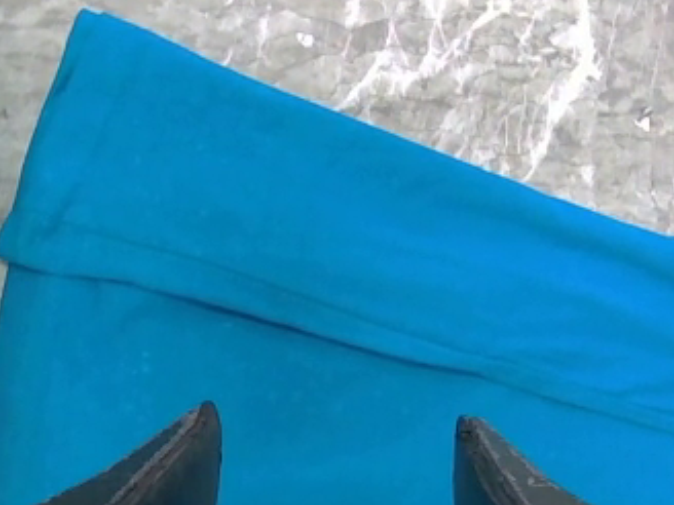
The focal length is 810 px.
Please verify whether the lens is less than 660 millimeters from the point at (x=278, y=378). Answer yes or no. yes
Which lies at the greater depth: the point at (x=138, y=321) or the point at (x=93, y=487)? the point at (x=138, y=321)
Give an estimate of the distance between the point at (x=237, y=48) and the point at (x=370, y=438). 173 millimeters
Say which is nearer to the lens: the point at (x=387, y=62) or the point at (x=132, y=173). the point at (x=132, y=173)
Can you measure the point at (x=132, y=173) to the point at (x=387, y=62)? 127 millimeters
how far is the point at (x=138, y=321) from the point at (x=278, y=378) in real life 59 millimeters
